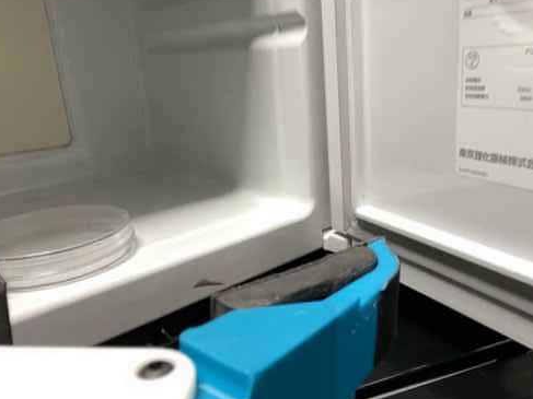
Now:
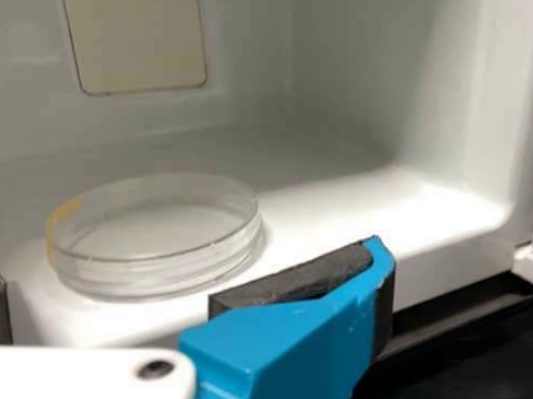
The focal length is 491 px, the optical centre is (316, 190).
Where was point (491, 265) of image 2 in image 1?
[306, 245]
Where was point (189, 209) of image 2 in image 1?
[72, 234]
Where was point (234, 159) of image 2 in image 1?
[104, 200]
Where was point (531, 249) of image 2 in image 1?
[332, 231]
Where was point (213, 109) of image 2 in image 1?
[79, 164]
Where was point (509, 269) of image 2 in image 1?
[321, 247]
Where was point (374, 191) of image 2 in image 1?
[221, 208]
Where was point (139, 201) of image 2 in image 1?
[28, 232]
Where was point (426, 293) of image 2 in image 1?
[261, 268]
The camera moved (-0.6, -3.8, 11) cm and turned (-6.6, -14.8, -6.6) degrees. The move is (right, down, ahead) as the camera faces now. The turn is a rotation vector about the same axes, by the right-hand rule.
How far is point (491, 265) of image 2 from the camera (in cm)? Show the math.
In image 1: (306, 245)
Lens distortion: small
With the camera's turn undone = (306, 245) rotated by (6.6, 14.8, 6.6) degrees = (431, 195)
Shift in y = 195 − 265 = -70 px
Pixels from centre = 195 − 190 = 5 px
Depth = (focal length × move down − pixels from centre × move ahead) / shift = (491 × (-3.8) − 5 × 11) / (-70) = (-1865.8 − 55) / (-70) = -1920.8 / (-70) = 27.4 cm
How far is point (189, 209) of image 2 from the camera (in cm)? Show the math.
In image 1: (72, 234)
Lens distortion: small
With the camera's turn undone = (72, 234) rotated by (6.6, 14.8, 6.6) degrees = (215, 157)
Shift in y = 157 − 209 = -52 px
Pixels from centre = 157 − 190 = -33 px
Depth = (focal length × move down − pixels from centre × move ahead) / shift = (491 × (-3.8) − (-33) × 11) / (-52) = (-1865.8 − (-363)) / (-52) = -1502.8 / (-52) = 28.9 cm
